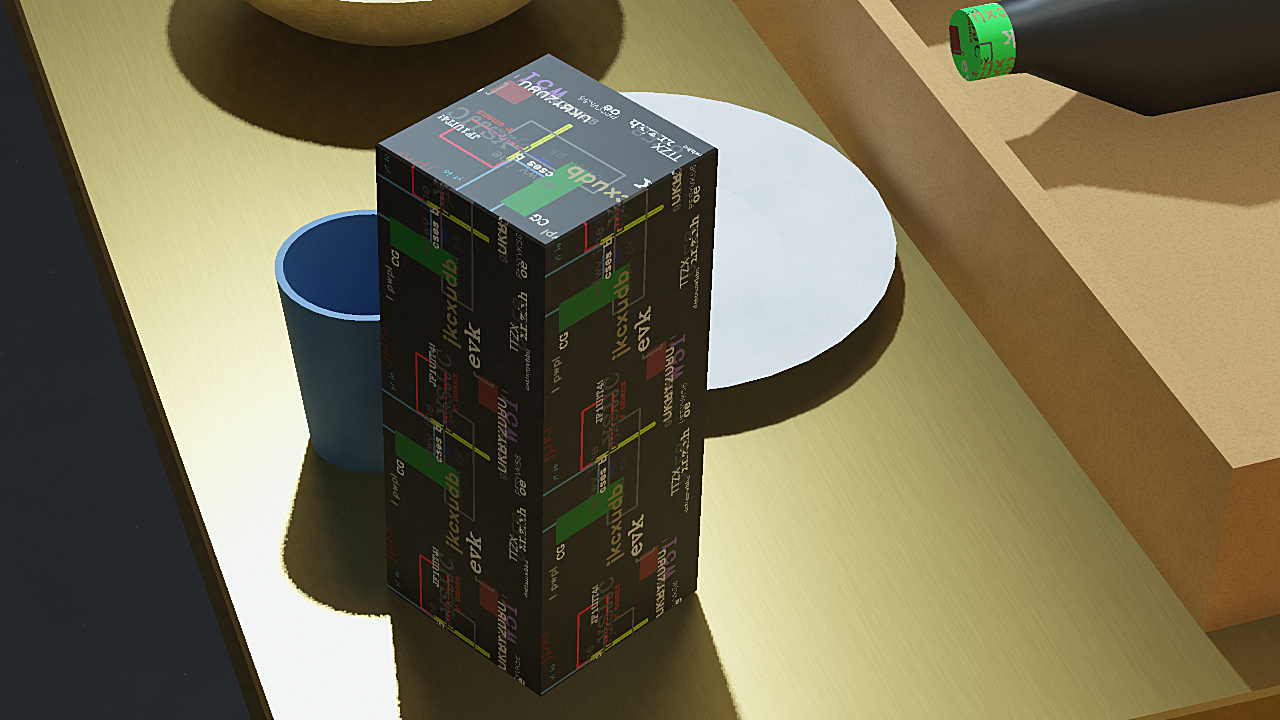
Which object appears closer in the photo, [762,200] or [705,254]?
[705,254]

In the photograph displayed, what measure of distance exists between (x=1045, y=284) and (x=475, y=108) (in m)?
0.263

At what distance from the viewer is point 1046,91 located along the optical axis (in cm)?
143.5

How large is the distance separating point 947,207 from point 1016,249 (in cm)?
6.0

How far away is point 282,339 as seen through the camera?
129.1 centimetres

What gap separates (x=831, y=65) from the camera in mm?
1396

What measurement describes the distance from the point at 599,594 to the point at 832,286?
222mm

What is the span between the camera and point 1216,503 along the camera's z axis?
114.4 centimetres

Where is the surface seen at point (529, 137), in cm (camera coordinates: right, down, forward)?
(-3.5, -7.1, 106.7)

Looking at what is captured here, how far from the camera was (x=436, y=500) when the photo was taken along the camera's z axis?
1130 millimetres

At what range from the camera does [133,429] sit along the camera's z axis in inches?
102.70

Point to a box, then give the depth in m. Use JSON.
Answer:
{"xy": [544, 366], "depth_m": 1.050}

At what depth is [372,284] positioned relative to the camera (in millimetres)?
1238

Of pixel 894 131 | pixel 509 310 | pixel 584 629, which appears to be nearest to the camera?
pixel 509 310

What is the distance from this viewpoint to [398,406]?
1.121 metres

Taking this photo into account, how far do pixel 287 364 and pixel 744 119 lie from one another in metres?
0.235

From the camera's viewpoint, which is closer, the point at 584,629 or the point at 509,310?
the point at 509,310

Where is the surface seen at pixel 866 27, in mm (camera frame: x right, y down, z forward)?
(91, -134, 1351)
